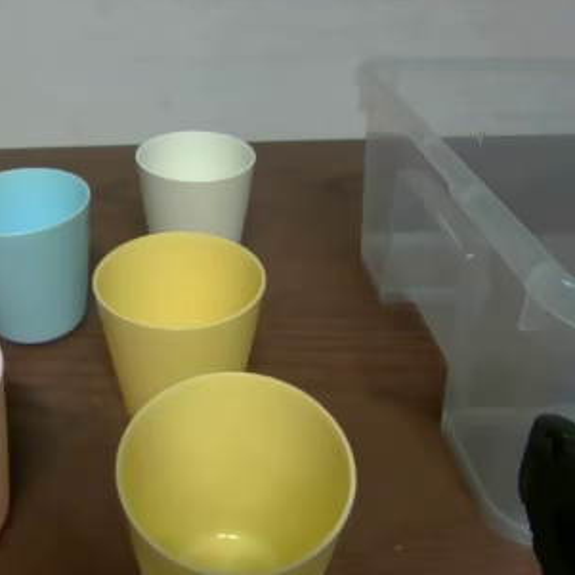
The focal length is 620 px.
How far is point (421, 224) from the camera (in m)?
0.325
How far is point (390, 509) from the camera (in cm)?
27.4
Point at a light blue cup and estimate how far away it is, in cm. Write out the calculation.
Location: (16, 212)
Endpoints: (18, 170), (18, 340)
Span in the image = 340 - 170 = 170 px
Actual span ≈ 9.8 cm
Distance = focal length * actual span / span in the image = 620 * 9.8 / 170 = 35.7 cm
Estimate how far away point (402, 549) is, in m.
0.257
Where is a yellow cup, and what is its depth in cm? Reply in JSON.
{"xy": [178, 281], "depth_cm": 31.8}
